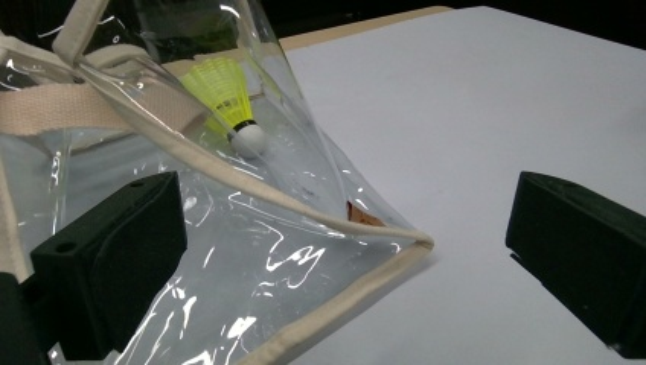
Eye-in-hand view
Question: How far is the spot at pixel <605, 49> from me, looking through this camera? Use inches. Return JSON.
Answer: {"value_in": 18.7}

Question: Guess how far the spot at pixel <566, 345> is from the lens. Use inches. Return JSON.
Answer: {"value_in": 6.5}

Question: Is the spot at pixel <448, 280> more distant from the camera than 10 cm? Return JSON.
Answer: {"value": true}

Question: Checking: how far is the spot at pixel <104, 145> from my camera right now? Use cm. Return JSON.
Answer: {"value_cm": 26.9}

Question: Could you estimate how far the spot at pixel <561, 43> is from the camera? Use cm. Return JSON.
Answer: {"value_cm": 49.2}

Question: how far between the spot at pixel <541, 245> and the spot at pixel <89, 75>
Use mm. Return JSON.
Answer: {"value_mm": 186}

